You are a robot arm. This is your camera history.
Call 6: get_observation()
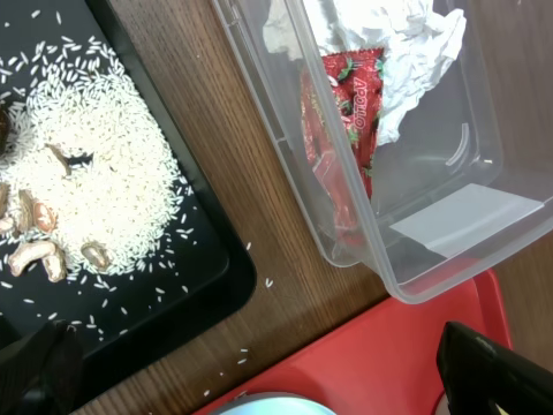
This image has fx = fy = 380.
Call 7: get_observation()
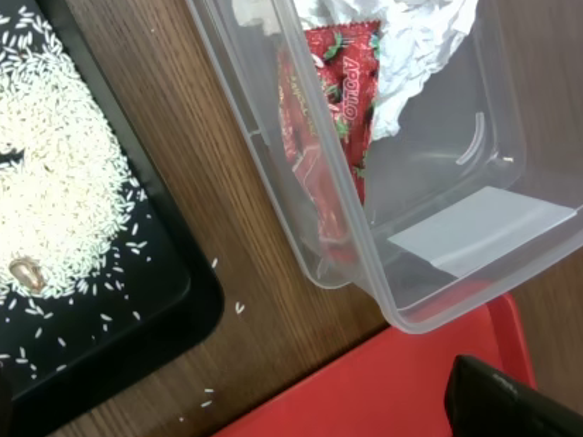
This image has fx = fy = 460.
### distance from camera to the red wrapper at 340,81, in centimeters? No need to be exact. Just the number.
26

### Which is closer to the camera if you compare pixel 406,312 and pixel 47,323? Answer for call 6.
pixel 47,323

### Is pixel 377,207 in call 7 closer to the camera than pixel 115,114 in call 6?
no

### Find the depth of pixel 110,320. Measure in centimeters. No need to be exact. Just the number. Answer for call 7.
26

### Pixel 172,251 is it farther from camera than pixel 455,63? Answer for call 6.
no

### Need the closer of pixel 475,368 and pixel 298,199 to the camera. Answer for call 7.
pixel 475,368

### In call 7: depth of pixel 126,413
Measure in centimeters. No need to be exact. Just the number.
28

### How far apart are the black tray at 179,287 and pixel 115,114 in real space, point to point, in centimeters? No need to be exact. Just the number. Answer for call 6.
13

